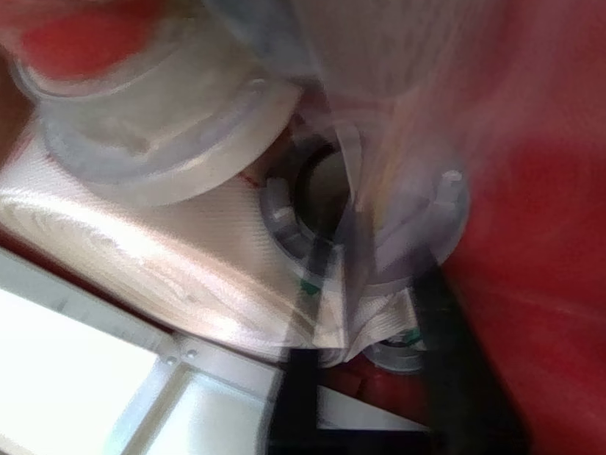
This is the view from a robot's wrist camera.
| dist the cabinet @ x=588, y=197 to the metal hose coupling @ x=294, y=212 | 0.187 metres. |
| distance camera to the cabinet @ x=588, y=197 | 0.285 metres. |
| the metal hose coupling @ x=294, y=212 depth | 0.238 metres. |
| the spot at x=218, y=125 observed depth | 0.155 metres. |
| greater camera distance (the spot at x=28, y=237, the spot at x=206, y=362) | The spot at x=206, y=362. |
